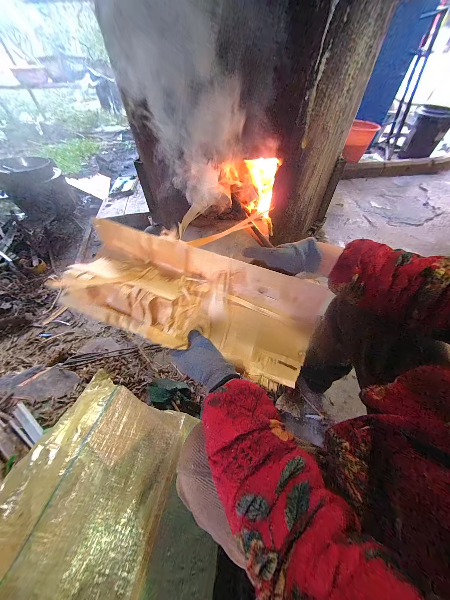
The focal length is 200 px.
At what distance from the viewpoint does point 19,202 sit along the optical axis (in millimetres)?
1217

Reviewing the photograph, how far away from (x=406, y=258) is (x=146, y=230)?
47.75 inches

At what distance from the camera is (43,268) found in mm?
1177

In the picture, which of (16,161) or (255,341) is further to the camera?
(16,161)

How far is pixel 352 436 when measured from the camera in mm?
275

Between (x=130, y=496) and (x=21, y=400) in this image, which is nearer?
(x=130, y=496)

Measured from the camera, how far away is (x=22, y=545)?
328 millimetres

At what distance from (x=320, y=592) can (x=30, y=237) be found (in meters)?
1.867

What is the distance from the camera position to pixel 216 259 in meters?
0.449

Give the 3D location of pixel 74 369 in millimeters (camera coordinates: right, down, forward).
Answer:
(-606, 281, 784)

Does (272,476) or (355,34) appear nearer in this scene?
(272,476)

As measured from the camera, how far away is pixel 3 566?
1.032 ft

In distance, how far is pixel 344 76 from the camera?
1.969 feet

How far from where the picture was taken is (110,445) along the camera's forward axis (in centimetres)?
45.1

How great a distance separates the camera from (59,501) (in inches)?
14.28

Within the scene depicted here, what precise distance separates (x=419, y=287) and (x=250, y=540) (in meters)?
0.407

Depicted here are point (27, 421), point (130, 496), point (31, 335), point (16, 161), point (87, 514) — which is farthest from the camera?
point (16, 161)

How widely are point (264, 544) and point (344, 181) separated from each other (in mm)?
2528

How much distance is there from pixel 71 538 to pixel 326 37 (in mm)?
1213

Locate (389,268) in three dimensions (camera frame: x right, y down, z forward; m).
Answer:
(0.287, -0.055, 0.341)

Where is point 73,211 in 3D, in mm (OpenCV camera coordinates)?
(-1106, -651, 1427)

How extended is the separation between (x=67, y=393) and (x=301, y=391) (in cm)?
86.4

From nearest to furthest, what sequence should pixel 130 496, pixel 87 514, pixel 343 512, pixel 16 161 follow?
pixel 343 512, pixel 87 514, pixel 130 496, pixel 16 161
